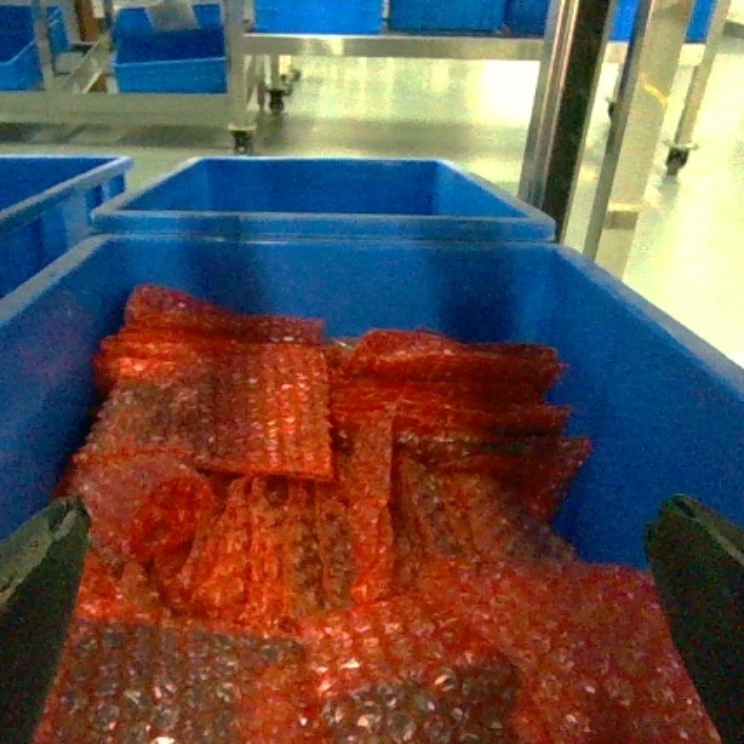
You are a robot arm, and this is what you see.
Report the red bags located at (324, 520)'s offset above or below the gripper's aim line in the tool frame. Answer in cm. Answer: down by 16.7 centimetres
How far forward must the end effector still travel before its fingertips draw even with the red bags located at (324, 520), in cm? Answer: 17.9 centimetres
